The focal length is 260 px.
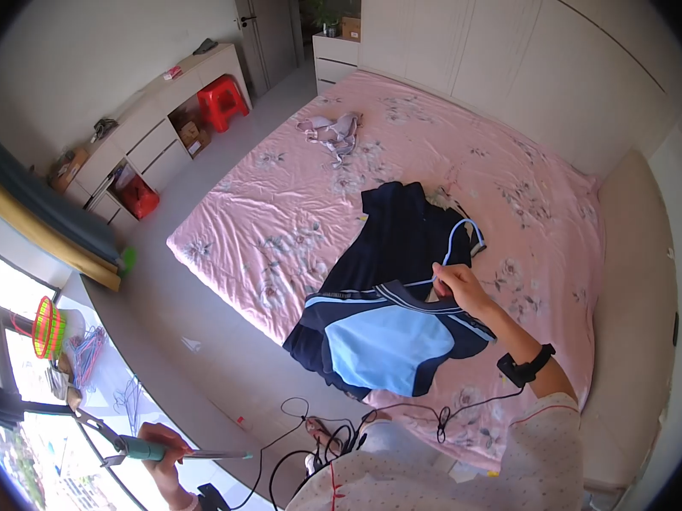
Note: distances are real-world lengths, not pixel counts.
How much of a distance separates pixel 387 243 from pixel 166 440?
95.1 cm

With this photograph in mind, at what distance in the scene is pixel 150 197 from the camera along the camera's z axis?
64.46 inches

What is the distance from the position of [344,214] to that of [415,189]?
0.346 metres

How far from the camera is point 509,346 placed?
0.347 meters

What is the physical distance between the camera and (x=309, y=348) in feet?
2.910

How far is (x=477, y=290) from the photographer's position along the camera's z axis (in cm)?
35.4

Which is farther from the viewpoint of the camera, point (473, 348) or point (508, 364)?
point (473, 348)

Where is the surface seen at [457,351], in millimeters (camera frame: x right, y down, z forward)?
(267, 221, 530)

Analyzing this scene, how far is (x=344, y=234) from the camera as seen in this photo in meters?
1.078

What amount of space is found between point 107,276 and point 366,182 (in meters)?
1.696

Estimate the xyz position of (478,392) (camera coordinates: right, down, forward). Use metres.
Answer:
(0.539, 0.540, 0.823)

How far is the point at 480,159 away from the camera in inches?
50.01

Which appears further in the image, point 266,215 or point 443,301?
point 266,215

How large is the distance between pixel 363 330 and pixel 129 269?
5.925 feet

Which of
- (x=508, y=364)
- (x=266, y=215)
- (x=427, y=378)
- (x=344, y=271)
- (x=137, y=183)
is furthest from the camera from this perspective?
(x=137, y=183)

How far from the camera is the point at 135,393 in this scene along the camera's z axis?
806 millimetres

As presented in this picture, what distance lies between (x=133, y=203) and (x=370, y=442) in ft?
7.060

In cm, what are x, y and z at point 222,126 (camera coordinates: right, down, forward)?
(-107.6, -117.1, 199.8)

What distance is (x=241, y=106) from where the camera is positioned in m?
2.013

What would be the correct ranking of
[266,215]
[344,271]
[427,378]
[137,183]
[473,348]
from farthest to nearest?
[137,183] > [266,215] > [344,271] > [427,378] > [473,348]

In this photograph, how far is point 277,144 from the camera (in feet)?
4.242

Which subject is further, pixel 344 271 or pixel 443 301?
pixel 344 271

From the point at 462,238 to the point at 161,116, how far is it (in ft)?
6.946
